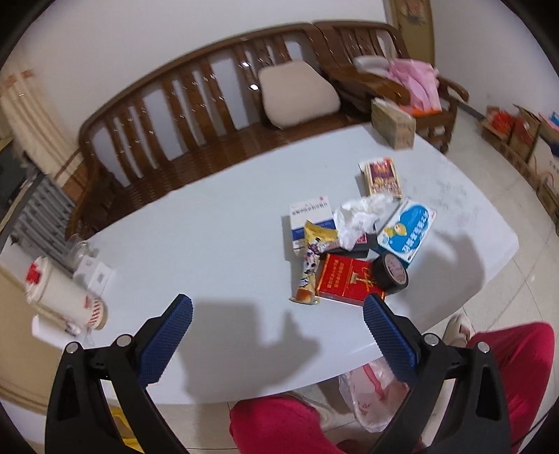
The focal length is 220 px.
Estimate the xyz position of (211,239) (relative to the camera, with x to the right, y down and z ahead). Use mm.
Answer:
(-119, 8, 372)

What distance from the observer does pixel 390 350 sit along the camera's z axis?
0.242ft

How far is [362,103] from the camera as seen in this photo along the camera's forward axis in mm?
811

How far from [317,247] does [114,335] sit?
0.41 meters

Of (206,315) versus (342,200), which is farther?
(342,200)

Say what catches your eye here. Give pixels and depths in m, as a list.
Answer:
- snack wrapper [307, 276]: 0.246 m
- beige cushion [299, 94]: 0.923 m

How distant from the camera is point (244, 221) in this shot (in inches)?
14.92

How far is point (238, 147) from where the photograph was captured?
40.41 inches

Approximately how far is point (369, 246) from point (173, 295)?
0.31 meters

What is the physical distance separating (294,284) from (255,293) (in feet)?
0.18

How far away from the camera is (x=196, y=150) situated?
114.3 centimetres

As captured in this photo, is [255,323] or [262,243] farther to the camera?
[262,243]

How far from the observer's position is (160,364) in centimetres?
6.8

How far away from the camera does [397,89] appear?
0.65 meters

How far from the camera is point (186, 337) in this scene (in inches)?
10.71

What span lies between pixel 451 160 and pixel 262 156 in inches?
52.84

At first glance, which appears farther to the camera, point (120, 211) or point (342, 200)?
point (120, 211)

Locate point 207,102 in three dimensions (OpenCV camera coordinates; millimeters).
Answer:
(-411, -765, 1022)
